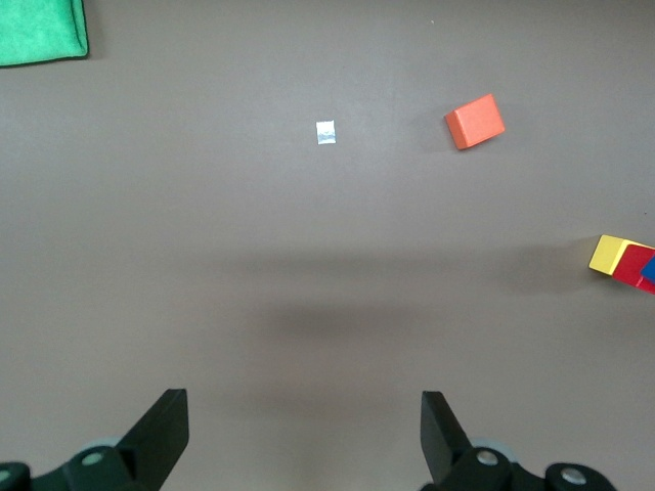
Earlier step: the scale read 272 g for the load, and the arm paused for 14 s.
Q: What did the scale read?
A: 272 g
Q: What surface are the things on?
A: They are on a plain, smooth grey surface.
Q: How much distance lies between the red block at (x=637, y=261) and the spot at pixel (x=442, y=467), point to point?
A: 50.2 cm
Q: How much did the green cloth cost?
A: I can't tell the cloth's price from a photo.
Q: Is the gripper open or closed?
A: The gripper is open, with its two black fingers spread apart.
